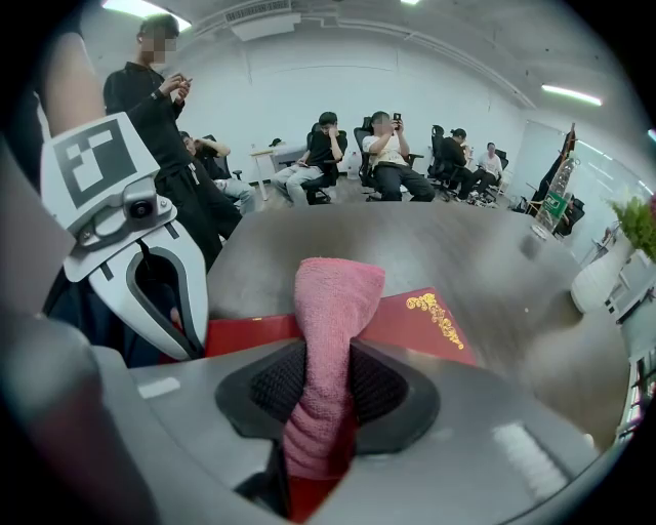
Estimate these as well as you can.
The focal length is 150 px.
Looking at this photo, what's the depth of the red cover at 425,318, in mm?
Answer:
Approximately 116 mm
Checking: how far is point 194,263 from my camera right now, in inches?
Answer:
Approximately 4.3 in
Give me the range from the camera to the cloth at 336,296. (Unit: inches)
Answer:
Approximately 4.2 in
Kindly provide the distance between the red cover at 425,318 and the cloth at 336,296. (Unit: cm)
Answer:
Approximately 8.2 cm
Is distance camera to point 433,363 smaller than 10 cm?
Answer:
Yes
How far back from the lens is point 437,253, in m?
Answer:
Approximately 0.231 m
